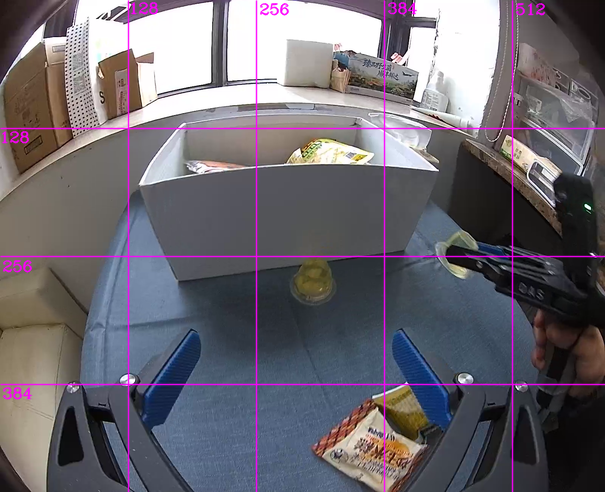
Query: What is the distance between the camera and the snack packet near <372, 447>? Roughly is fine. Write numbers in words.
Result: twelve centimetres
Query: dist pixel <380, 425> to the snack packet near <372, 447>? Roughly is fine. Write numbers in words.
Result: two centimetres
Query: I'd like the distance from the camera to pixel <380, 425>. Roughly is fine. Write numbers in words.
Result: fourteen centimetres
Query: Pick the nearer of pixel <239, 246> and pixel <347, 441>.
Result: pixel <347, 441>
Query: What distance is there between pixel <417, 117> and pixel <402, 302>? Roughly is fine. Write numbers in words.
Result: fifty-one centimetres
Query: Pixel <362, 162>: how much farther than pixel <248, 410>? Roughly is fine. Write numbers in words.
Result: eleven centimetres
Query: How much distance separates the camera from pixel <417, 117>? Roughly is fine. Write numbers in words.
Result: forty-six centimetres
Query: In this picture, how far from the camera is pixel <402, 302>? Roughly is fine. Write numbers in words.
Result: twenty-three centimetres
